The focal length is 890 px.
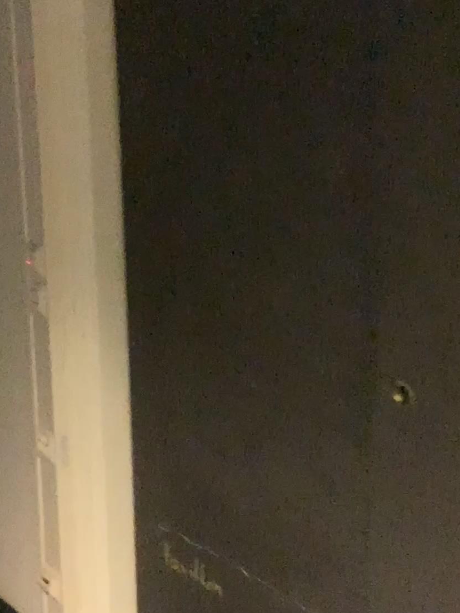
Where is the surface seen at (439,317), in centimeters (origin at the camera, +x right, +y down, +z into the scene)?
(35, 2, 149)

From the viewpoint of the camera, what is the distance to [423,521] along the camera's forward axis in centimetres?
158

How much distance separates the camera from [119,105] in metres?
2.21

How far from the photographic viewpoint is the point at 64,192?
226 centimetres

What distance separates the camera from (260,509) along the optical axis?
6.54 feet

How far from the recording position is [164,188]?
2111 millimetres

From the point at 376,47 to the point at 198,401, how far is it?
0.96 m

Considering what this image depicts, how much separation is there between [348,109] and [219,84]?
0.40 metres

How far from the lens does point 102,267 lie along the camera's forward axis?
7.44ft

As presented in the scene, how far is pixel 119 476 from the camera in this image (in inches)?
93.9

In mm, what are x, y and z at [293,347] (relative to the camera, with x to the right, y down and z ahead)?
(131, 83, 1829)

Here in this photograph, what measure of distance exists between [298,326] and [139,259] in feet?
1.91

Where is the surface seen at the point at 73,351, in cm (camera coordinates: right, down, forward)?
(-41, 12, 233)

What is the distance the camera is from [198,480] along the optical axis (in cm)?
217

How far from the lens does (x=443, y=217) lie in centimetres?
146
